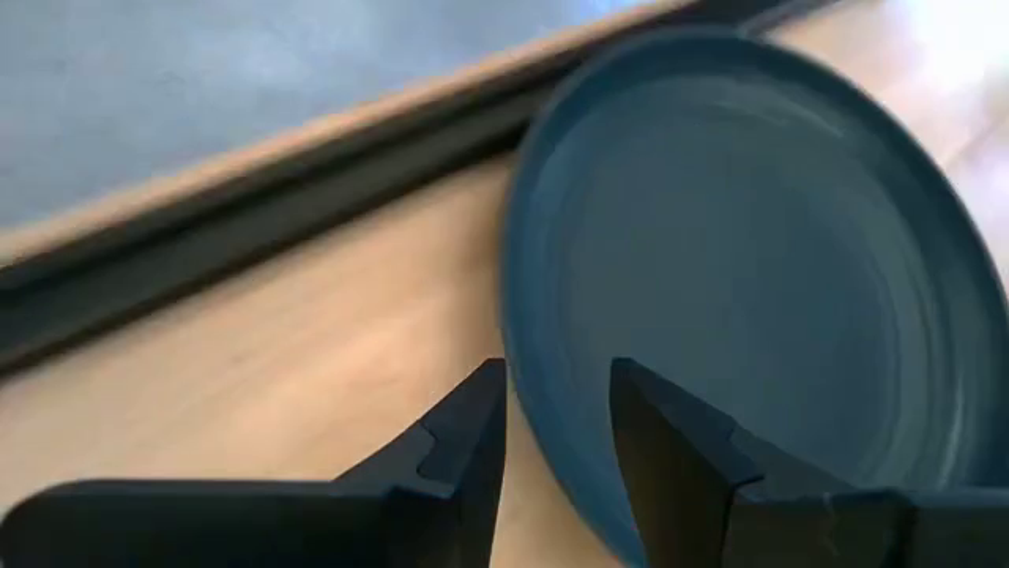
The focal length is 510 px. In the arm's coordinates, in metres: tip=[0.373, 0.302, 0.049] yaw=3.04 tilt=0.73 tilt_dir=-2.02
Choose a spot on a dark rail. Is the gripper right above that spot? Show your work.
Dark rail: pixel (238, 254)
Going straight down, the gripper lands at: (511, 397)
Offset right in the picture ≈ -0.073 m
Offset up in the picture ≈ 0.034 m
Picture right, in the arm's axes = (cos(yaw), sin(yaw)) = (cos(3.04), sin(3.04)) = (-0.995, 0.101)
Picture up, in the arm's axes = (-sin(yaw), cos(yaw)) = (-0.101, -0.995)
Move = offset right × picture right + offset up × picture up = -0.073 × (-0.995, 0.101) + 0.034 × (-0.101, -0.995) = (0.069, -0.041) m
Target = tip + move = (0.373, 0.302) + (0.069, -0.041) = (0.442, 0.261) m
Length of the move = √(0.069² + (-0.041)²) = 0.080 m
Lined up (within 0.02 m)? 0.080 ≥ 0.02, so no
